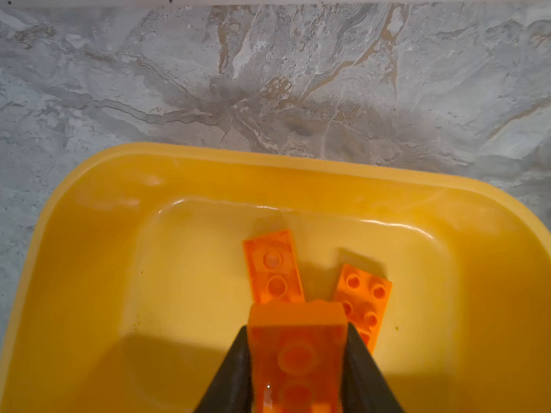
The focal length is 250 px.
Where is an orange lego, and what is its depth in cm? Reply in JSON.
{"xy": [361, 294], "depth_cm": 15.5}
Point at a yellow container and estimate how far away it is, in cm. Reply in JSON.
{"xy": [132, 301], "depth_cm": 17.2}
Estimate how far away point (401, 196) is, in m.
0.130
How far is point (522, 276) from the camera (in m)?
0.118
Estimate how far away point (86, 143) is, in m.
0.199
